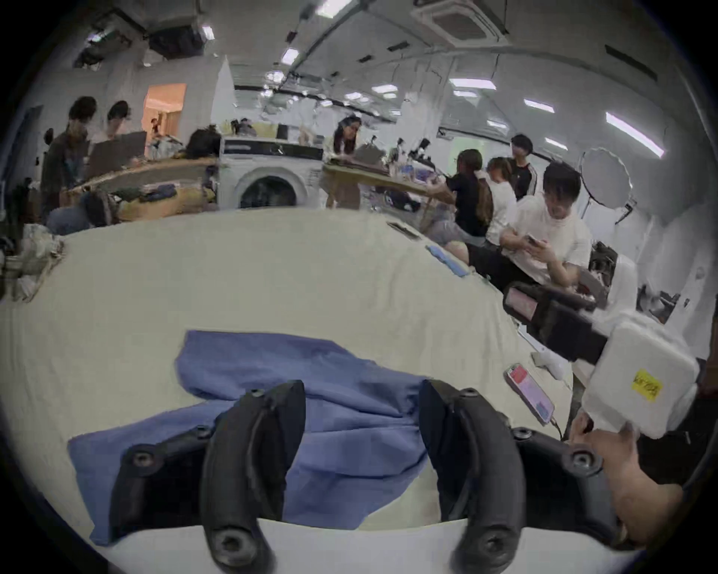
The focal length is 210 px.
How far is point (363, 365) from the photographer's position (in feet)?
1.000

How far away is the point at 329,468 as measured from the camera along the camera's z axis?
0.179 meters

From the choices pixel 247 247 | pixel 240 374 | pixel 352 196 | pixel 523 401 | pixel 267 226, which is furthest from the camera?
pixel 352 196

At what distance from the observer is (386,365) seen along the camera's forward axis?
325 mm

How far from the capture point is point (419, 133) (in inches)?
196.04

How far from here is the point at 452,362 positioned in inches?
14.32

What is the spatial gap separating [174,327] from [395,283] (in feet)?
1.596

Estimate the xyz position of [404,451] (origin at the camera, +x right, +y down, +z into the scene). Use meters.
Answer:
(0.055, 0.201, 0.207)

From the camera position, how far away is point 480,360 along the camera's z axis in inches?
15.14

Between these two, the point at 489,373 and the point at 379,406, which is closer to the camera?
the point at 379,406

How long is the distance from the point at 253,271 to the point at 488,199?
1.441 m

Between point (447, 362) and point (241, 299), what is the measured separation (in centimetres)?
39.9

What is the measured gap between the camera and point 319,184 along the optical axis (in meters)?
1.156

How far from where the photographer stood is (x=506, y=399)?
31.3cm

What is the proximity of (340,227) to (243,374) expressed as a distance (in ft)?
2.055

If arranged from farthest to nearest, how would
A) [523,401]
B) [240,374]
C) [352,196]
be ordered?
[352,196], [523,401], [240,374]

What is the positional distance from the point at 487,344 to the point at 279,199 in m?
1.230

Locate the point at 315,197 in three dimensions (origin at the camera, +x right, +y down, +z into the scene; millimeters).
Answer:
(-265, -548, 1201)

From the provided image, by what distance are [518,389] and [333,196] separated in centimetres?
135.1

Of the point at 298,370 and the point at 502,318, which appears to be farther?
the point at 502,318

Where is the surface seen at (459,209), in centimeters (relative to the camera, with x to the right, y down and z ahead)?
(70.2, -55.1, 132.1)

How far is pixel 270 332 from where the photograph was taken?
31.3 centimetres

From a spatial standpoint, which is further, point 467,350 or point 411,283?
point 411,283
